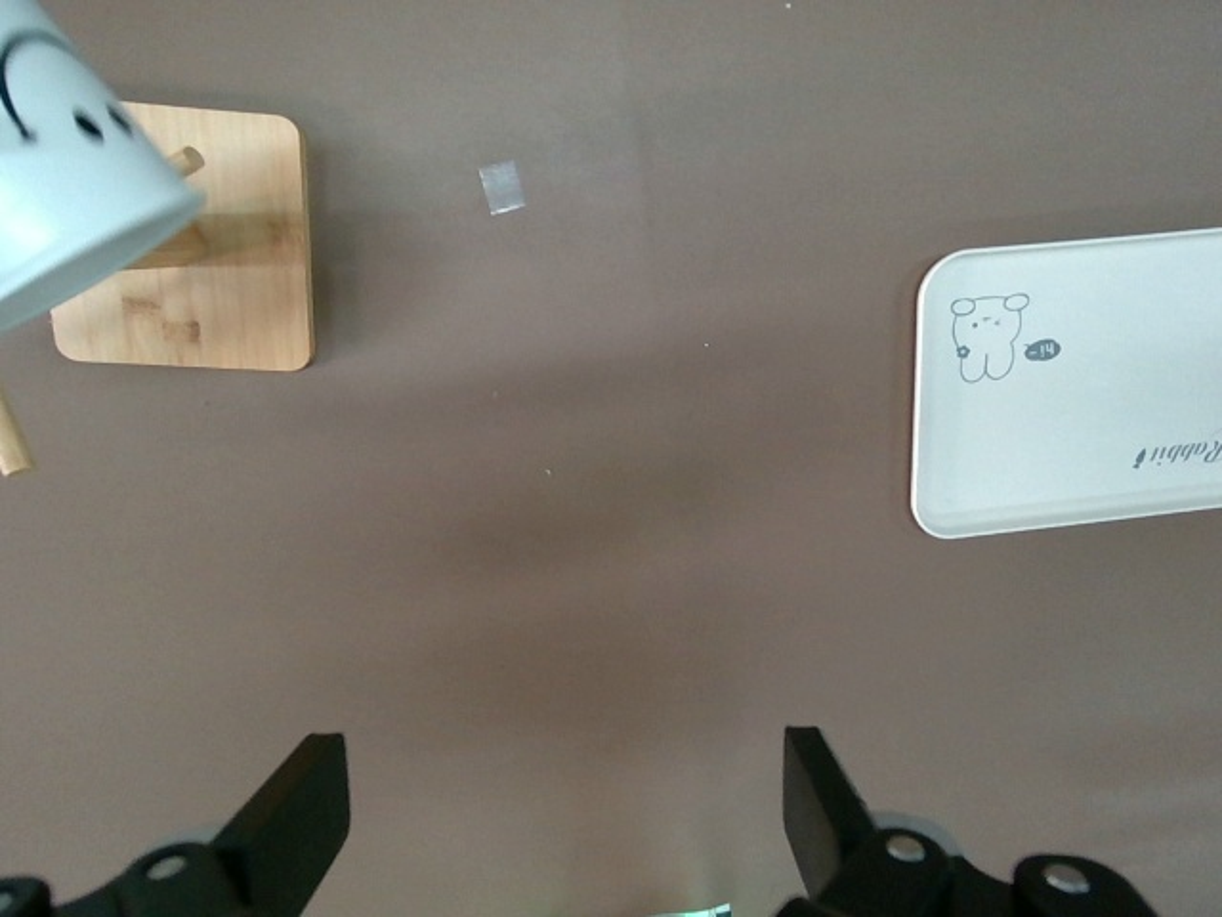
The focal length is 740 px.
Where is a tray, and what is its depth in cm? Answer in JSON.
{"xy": [1066, 405], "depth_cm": 56.6}
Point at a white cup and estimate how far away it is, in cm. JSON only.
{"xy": [90, 195], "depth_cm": 21.8}
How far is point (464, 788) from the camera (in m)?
0.610
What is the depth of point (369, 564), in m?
0.548
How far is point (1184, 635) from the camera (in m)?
0.637
